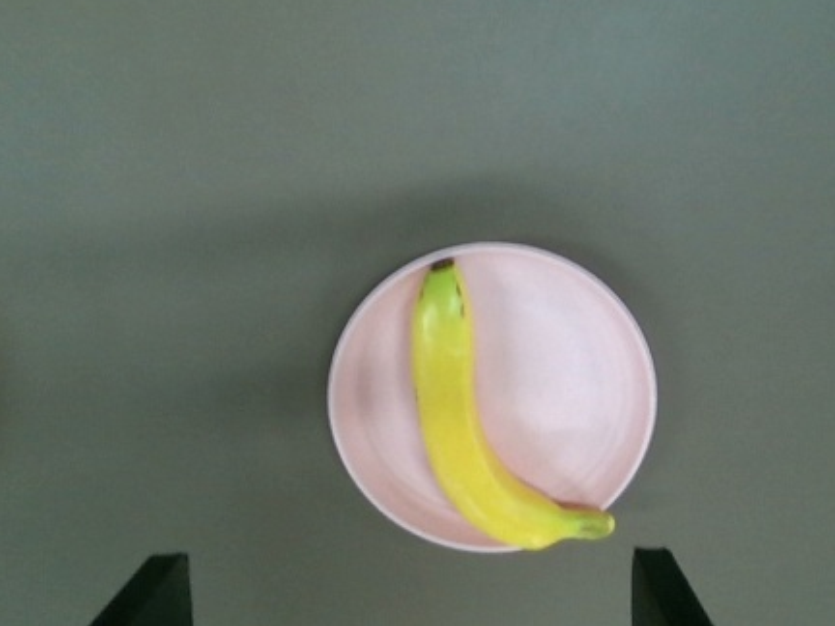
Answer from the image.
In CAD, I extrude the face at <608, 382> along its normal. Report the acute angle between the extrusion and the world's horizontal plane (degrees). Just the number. 74
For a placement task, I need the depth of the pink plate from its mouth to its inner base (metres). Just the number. 0.016
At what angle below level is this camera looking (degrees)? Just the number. 74
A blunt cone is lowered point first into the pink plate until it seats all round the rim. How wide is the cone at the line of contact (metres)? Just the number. 0.187
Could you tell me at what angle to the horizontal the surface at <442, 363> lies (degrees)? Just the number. 5
